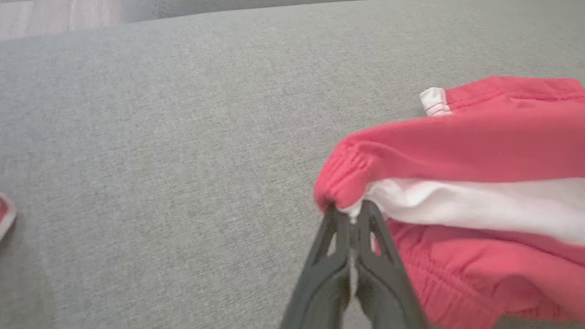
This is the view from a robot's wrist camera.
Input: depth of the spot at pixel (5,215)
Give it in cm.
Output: 18.7 cm
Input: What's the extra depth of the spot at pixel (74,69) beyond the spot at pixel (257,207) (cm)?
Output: 7.3 cm
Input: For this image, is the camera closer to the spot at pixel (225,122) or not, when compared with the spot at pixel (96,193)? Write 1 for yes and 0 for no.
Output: 0
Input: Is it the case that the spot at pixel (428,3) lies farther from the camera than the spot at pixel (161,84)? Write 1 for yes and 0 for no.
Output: 1
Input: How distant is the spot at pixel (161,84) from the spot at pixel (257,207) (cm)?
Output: 12.5 cm
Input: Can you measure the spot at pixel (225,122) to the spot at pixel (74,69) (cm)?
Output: 12.3 cm
